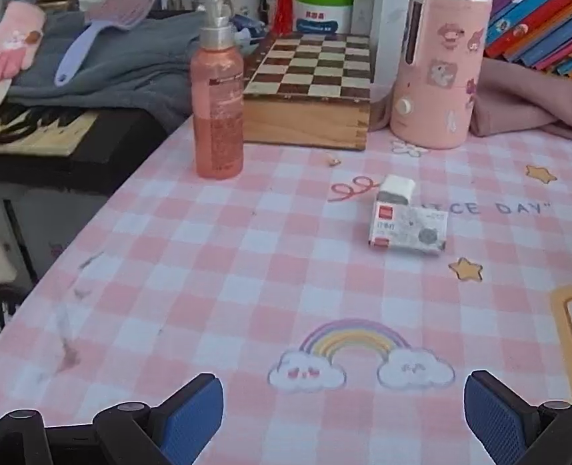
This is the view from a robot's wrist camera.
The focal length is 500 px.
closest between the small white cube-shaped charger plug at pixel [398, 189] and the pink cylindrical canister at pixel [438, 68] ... the small white cube-shaped charger plug
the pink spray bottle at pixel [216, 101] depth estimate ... 15.4 inches
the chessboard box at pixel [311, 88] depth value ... 19.3 inches
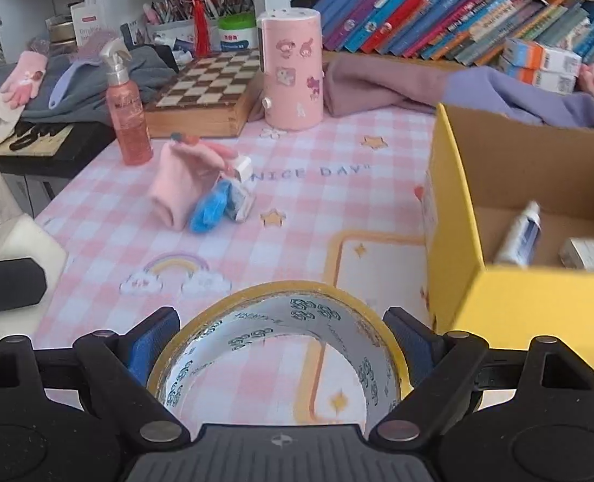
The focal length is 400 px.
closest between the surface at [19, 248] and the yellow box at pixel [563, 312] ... the surface at [19, 248]
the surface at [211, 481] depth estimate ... 1.8 inches
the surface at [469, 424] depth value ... 2.3 inches
